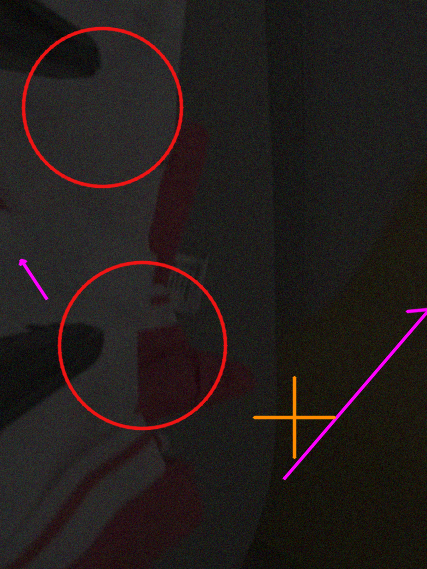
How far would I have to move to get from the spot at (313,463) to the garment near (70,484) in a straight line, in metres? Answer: 0.593 m
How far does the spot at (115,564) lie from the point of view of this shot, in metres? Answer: 0.187 m
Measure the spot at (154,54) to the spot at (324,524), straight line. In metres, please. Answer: 0.685 m
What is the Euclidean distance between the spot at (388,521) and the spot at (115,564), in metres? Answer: 0.581 m
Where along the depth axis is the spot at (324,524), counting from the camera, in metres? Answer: 0.772 m
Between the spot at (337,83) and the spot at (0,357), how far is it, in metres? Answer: 0.498 m
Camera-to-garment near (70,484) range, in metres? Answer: 0.153 m
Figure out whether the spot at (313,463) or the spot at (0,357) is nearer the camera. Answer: the spot at (0,357)
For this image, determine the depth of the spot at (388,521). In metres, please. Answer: 0.706 m
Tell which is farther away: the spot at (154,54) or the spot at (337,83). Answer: the spot at (337,83)
